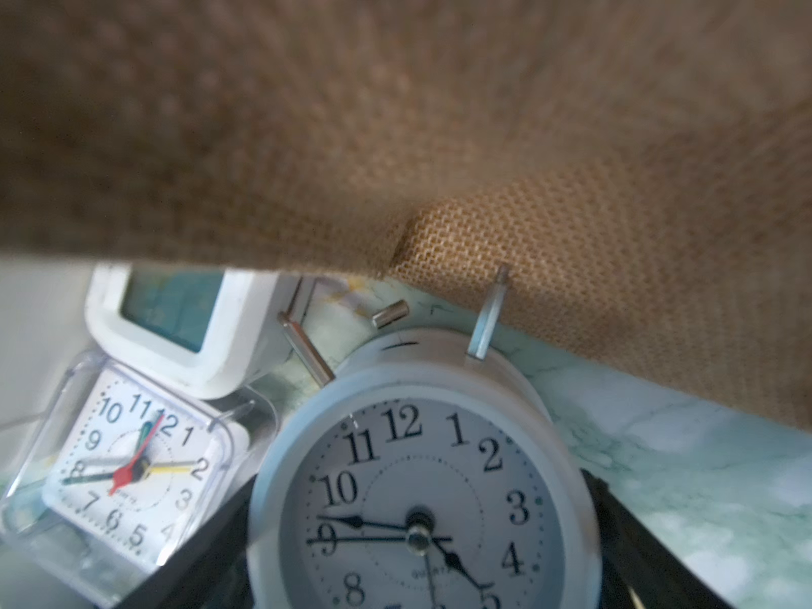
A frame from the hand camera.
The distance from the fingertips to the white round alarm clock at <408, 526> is 0.7 inches.
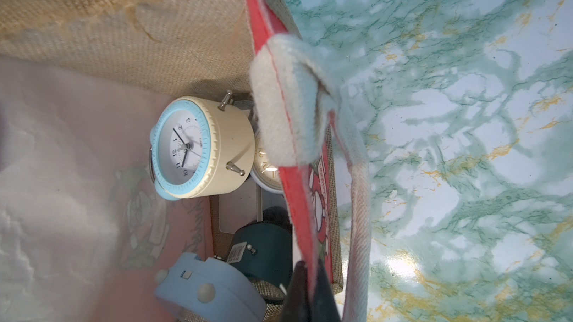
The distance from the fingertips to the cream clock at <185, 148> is 5.7 inches.
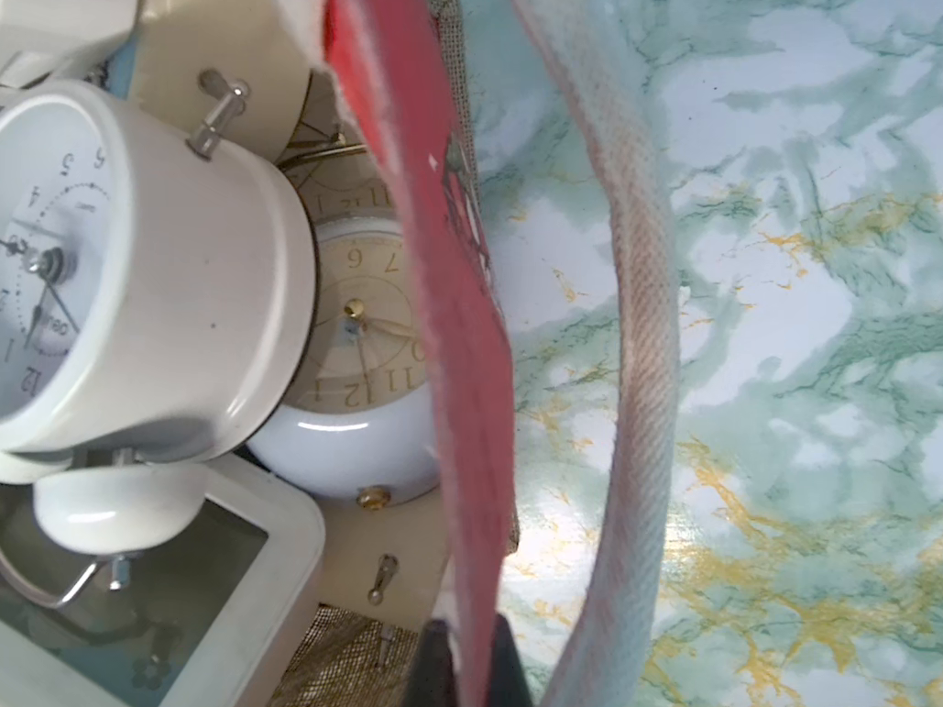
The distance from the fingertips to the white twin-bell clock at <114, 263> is 3.5 inches.
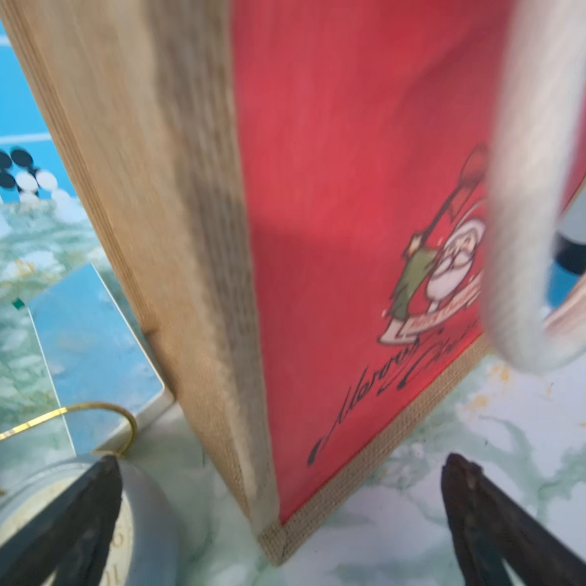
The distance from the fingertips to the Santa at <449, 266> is 4.0 inches.
